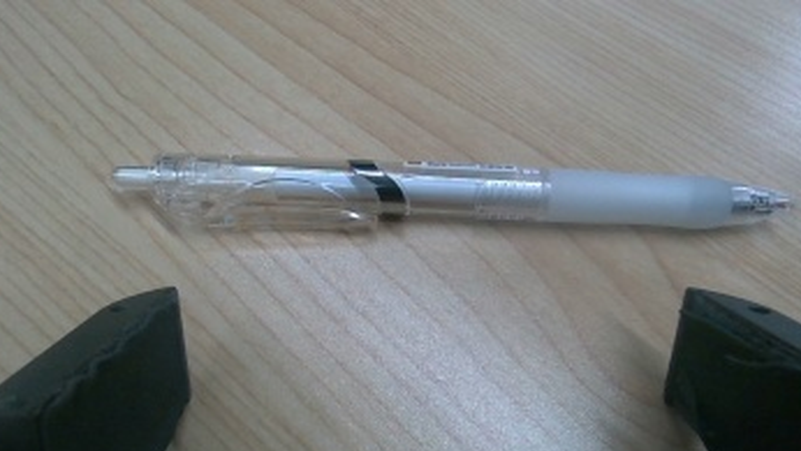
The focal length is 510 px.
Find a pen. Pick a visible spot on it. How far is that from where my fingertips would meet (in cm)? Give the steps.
Where the fingertips would meet: at (421, 306), depth ~ 11.2 cm
Pen: at (447, 195), depth ~ 10.8 cm
Forward = object depth - fingertip depth = 10.8 - 11.2 = -0.4 cm
Right of the fingertips ~ 0.5 cm
Down from the fingertips ~ -2.4 cm
Distance = sqrt(forward**2 + right**2 + down**2) = sqrt((-0.4)**2 + 0.5**2 + (-2.4)**2) = 2.5 cm
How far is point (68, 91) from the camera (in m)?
0.13
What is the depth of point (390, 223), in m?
0.12
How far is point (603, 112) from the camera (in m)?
0.13
